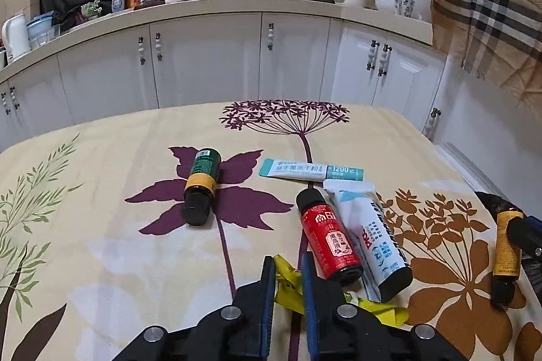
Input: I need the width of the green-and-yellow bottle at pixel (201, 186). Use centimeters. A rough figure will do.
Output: About 2 cm.
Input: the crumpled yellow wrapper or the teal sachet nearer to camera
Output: The crumpled yellow wrapper, it seems.
